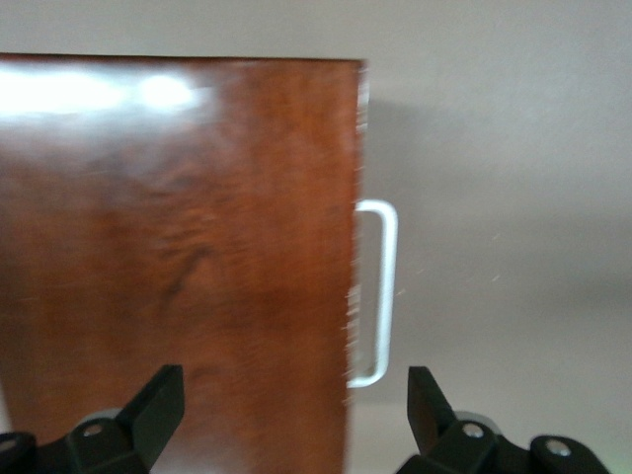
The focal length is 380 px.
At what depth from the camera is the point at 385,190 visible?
0.45m

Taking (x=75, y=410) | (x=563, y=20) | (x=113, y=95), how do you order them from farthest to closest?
1. (x=563, y=20)
2. (x=75, y=410)
3. (x=113, y=95)

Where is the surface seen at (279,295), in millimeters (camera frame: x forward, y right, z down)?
(256, -26, 36)

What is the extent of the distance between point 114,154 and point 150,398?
161 millimetres

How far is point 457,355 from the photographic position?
1.691 ft

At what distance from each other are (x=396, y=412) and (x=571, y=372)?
24.9 cm

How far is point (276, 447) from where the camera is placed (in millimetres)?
289

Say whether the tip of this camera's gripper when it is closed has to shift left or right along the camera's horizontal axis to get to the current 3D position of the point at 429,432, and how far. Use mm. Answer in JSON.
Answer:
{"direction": "right", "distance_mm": 45}

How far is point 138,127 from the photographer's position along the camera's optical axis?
0.740 feet

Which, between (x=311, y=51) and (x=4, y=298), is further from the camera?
(x=311, y=51)

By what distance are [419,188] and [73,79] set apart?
0.35 metres

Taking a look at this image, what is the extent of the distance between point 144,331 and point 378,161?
1.001 feet

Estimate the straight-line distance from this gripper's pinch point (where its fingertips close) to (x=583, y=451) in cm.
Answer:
10.3

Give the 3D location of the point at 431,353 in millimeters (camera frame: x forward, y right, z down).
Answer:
(513, 151, 150)

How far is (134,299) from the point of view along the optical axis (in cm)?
25.5

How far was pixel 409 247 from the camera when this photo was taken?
473 millimetres

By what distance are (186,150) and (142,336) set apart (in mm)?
131

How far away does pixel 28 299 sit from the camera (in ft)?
0.83

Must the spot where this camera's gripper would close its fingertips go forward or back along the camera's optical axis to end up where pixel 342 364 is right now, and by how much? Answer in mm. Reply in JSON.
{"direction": "forward", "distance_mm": 107}

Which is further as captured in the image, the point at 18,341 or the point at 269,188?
the point at 18,341

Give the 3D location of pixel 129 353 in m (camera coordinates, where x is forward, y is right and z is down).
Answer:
(0.266, -0.132, 0.078)

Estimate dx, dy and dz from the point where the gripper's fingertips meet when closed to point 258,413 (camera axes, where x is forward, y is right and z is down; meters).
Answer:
(0.116, -0.034, 0.064)

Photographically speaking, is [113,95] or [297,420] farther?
[297,420]

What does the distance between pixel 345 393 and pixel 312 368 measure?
1.25 inches

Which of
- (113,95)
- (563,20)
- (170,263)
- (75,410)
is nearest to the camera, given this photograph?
(113,95)

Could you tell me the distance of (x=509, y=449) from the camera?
0.10 m

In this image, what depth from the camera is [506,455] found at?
10.1 centimetres
